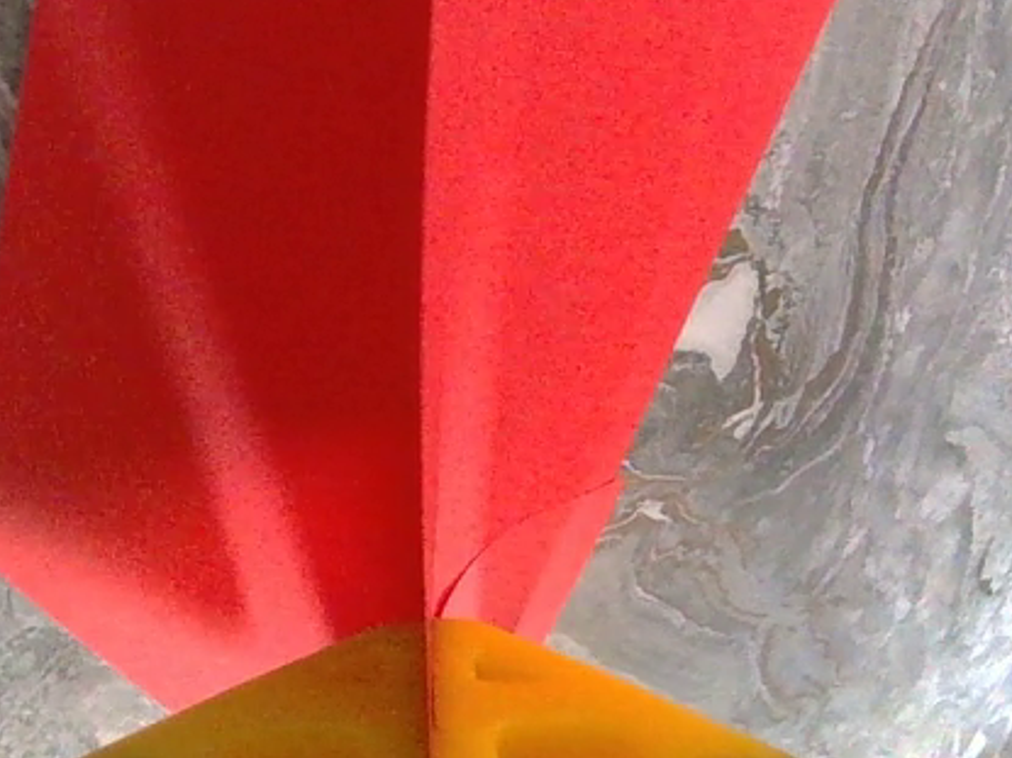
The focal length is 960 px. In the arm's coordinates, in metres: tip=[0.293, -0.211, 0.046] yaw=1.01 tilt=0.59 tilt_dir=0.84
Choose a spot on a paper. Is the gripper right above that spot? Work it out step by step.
Paper: at (425, 169)
Where the gripper would land: (310, 532)
Error right in the image ~ 0.017 m
Error up in the image ~ 0.041 m
Image right, in the arm's axes = (cos(yaw), sin(yaw)) = (cos(1.01), sin(1.01)) = (0.532, 0.847)
Image up, in the arm's axes = (-sin(yaw), cos(yaw)) = (-0.847, 0.532)
Move = error right * image right + error up * image up = 0.017 * (0.532, 0.847) + 0.041 * (-0.847, 0.532) = (-0.026, 0.036) m
New position = tip + move = (0.293, -0.211) + (-0.026, 0.036) = (0.267, -0.175) m
Length of the move = sqrt((-0.026)**2 + 0.036**2) = 0.044 m
Lined up (within 0.02 m)? 0.044 >= 0.02, so no
